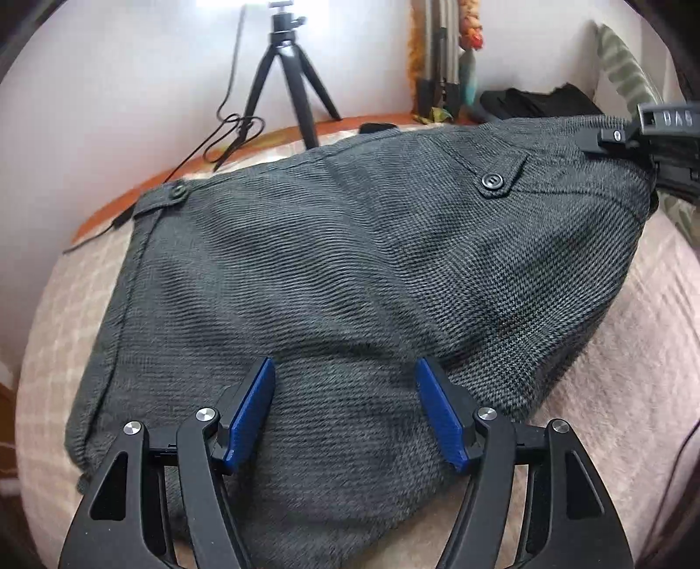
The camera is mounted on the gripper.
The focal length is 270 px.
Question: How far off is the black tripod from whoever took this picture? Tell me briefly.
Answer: I'd say 22.3 cm.

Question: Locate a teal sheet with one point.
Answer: I can't find the teal sheet in this picture.

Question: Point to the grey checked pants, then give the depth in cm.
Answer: x=341, y=280, 14.4 cm

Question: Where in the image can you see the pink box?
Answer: This photo doesn't show any pink box.

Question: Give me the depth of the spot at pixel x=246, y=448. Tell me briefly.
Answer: Estimated at 7.4 cm.

